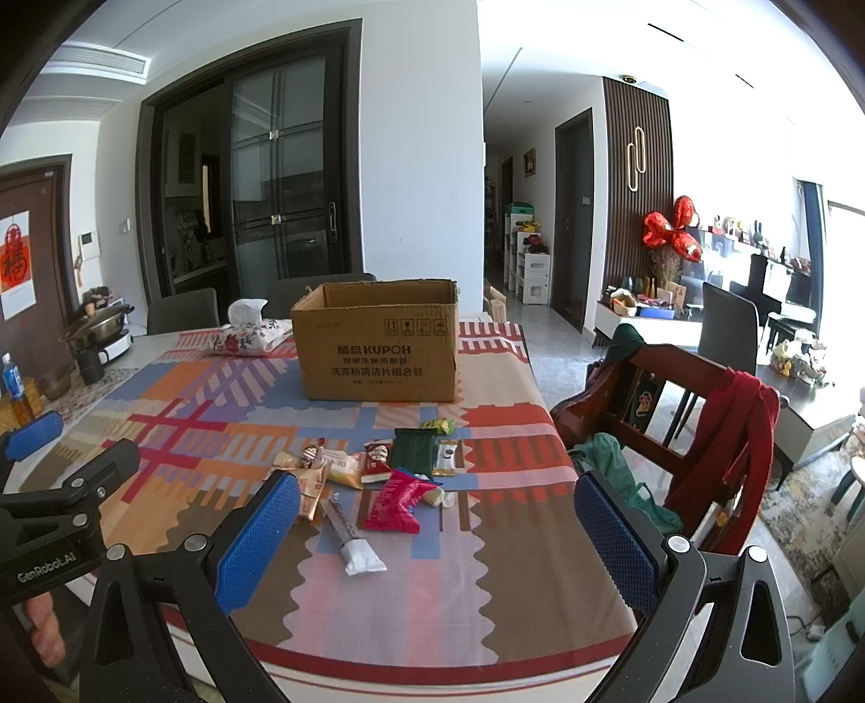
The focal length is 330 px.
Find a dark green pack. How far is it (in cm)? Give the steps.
Location: (414, 449)
Edge pixels: (391, 446), (436, 454)
Span in pixels = sqrt((436 - 391)^2 + (454 - 446)^2) = 46 px
Actual span ≈ 5.3 cm
Distance from the camera = focal length * actual span / span in pixels = 330 * 5.3 / 46 = 38.0 cm
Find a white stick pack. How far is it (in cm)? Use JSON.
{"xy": [352, 536], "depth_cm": 25.8}
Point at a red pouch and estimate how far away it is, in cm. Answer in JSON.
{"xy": [398, 501], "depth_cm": 27.8}
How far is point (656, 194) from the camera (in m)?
1.944
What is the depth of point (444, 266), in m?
1.573
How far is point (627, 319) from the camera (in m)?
2.038
